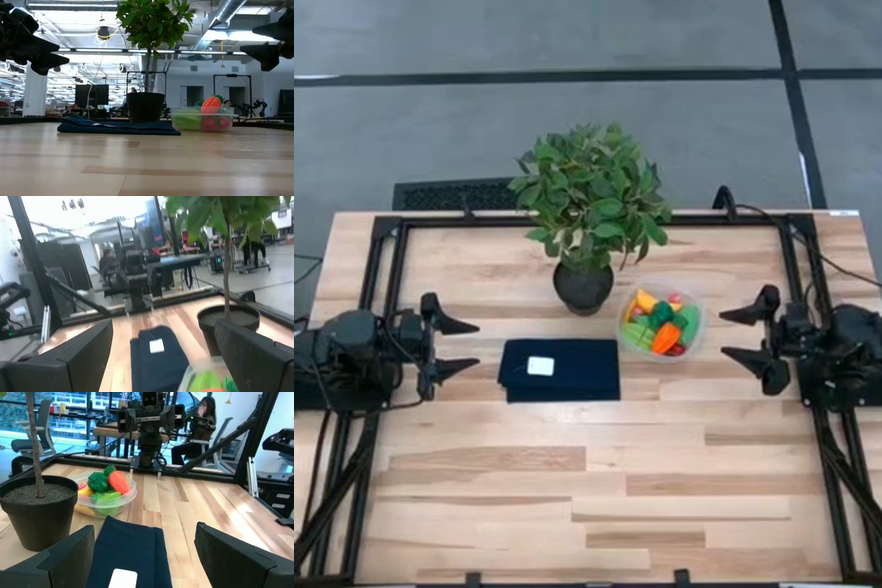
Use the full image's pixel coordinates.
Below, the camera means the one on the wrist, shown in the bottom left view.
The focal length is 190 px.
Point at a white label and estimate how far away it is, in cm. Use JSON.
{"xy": [123, 583], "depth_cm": 26.0}
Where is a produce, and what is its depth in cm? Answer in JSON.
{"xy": [108, 485], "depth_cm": 45.4}
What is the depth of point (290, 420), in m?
3.688
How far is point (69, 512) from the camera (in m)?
0.303
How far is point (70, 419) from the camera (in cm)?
419.1
